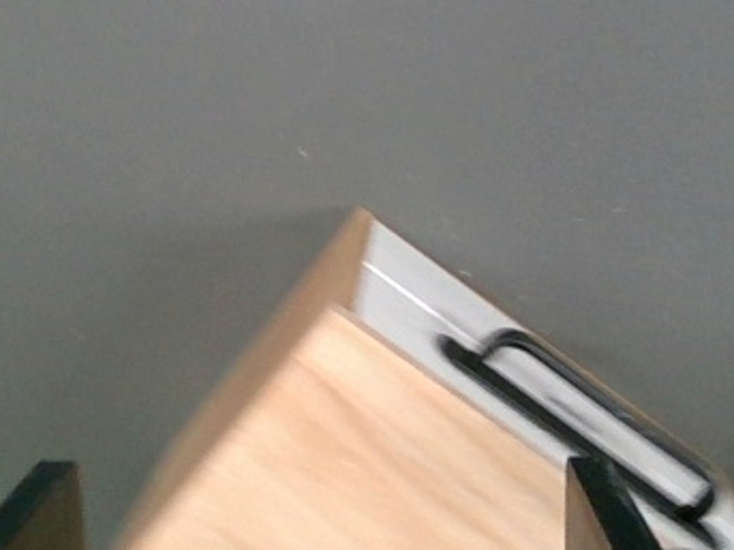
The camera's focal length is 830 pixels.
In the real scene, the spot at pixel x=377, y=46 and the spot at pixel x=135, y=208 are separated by 22cm, point to point.
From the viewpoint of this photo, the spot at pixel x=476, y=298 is 59cm away.
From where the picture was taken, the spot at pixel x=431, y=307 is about 50cm away.
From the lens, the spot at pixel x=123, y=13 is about 57cm away.
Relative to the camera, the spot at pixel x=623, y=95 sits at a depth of 57cm.
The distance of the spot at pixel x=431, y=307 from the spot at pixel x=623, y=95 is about 21cm.
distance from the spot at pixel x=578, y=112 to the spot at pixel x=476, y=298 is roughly 15cm
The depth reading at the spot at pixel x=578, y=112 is 57cm.
